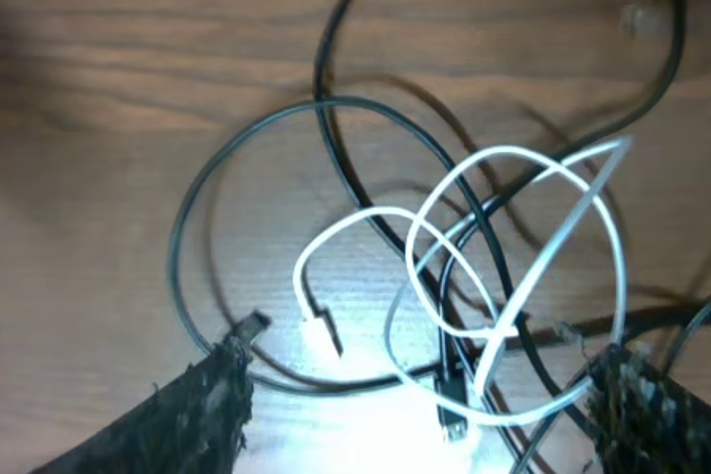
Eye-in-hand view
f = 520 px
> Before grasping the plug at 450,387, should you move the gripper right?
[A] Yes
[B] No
A
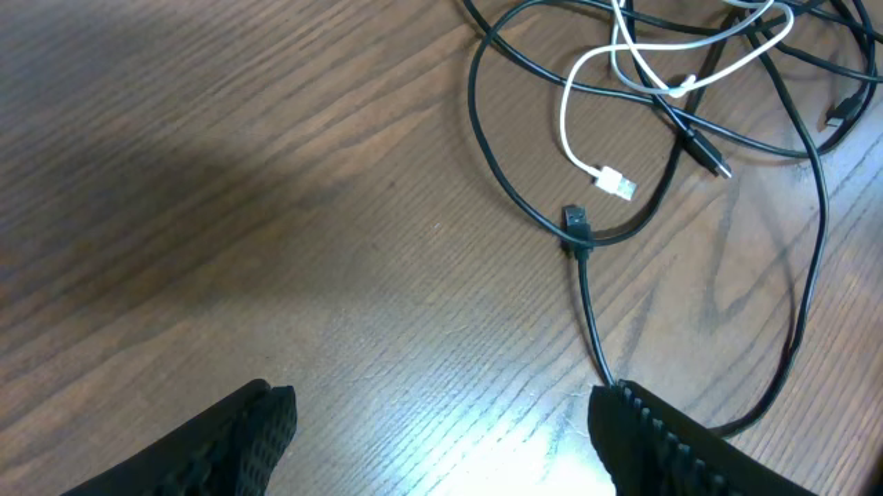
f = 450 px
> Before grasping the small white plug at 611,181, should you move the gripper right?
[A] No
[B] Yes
B
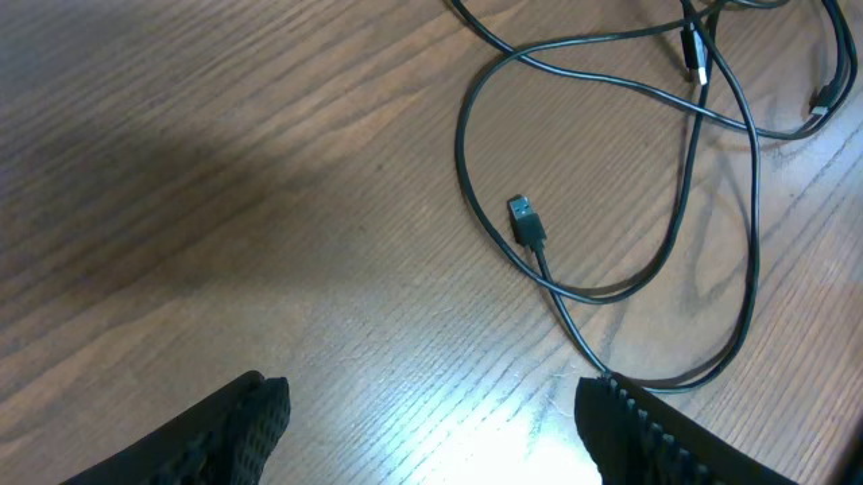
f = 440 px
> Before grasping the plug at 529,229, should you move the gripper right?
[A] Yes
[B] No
A
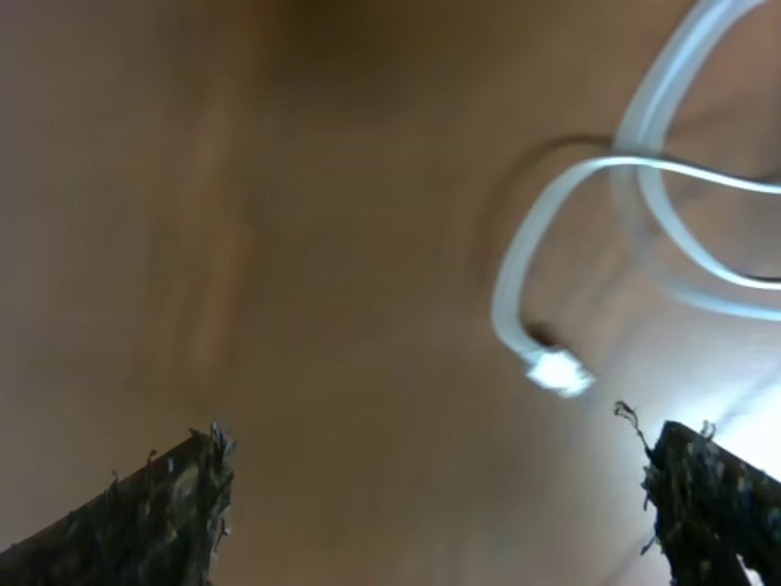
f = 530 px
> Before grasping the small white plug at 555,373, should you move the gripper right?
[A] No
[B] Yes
B
